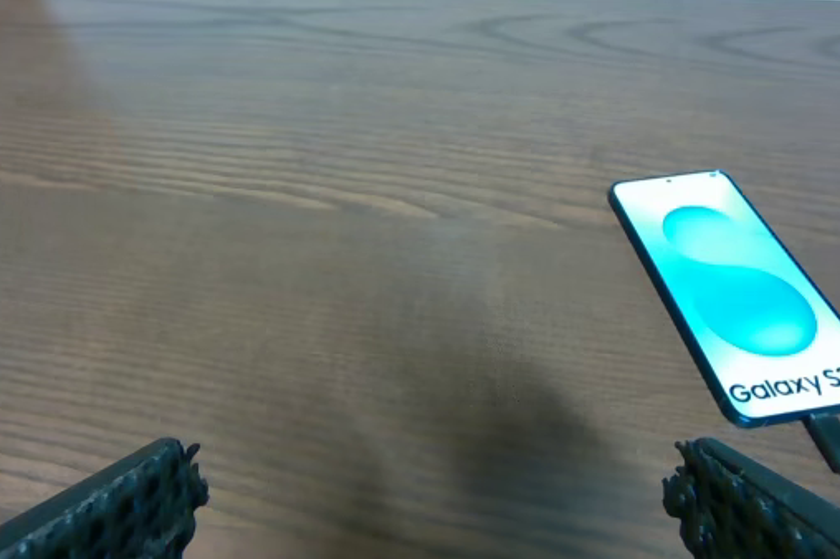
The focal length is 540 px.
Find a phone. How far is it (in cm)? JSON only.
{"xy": [786, 364], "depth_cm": 23.9}
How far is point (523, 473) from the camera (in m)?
0.217
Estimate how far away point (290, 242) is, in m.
0.305
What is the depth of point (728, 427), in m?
0.228
